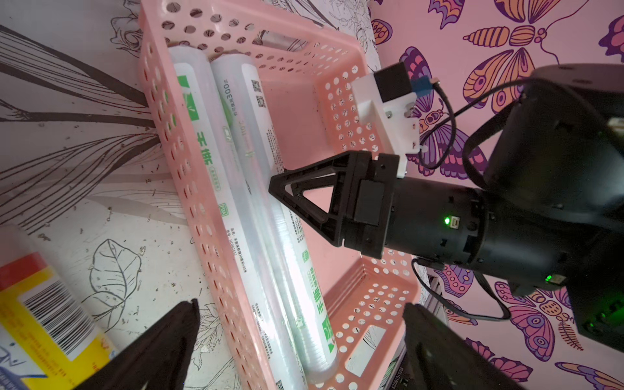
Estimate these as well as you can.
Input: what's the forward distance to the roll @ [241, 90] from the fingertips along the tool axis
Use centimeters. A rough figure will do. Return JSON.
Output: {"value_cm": 15}
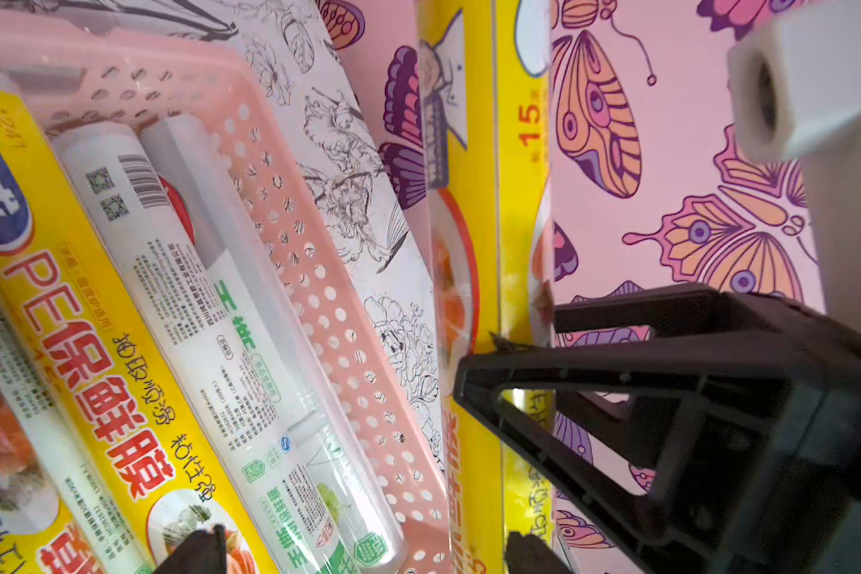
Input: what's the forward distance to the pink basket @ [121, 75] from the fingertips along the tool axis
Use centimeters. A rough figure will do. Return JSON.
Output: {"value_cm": 16}
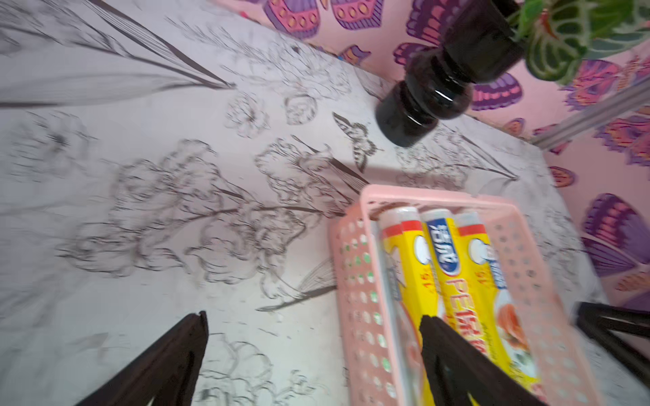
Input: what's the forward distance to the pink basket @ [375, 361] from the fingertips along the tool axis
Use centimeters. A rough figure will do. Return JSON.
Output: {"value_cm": 5}
